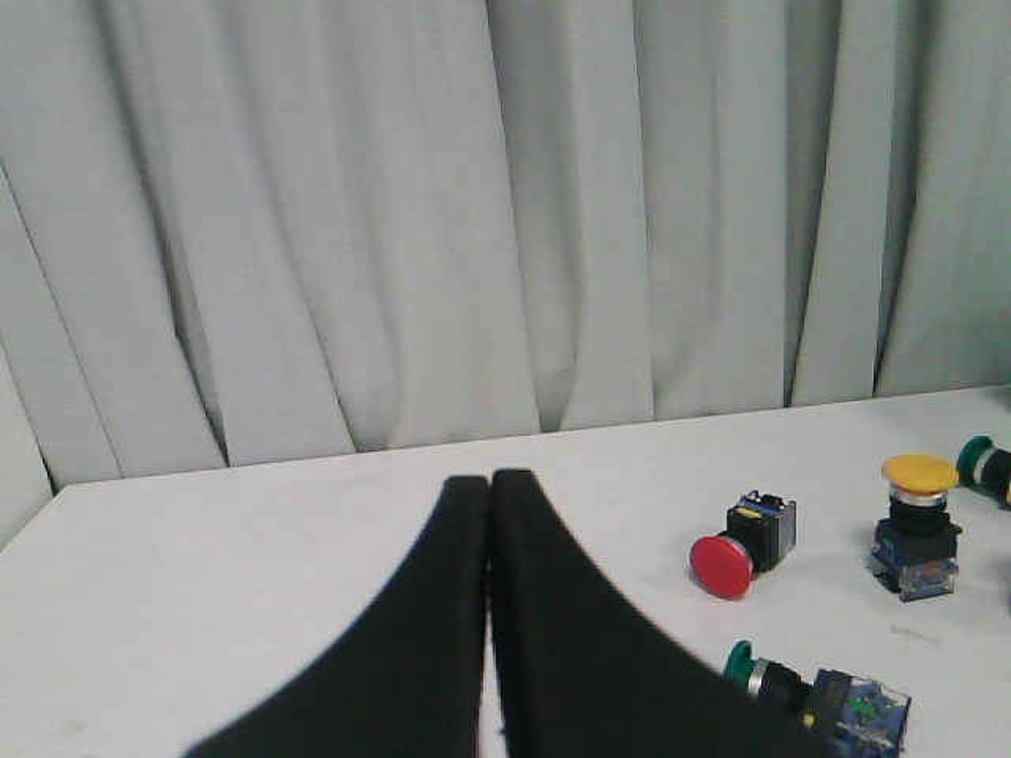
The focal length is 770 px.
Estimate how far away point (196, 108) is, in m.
0.56
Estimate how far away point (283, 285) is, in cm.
61.9
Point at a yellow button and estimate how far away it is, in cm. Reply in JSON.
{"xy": [921, 474], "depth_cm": 43.4}
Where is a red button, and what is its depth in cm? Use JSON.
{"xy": [721, 564], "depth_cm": 45.6}
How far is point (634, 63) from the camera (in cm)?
57.2
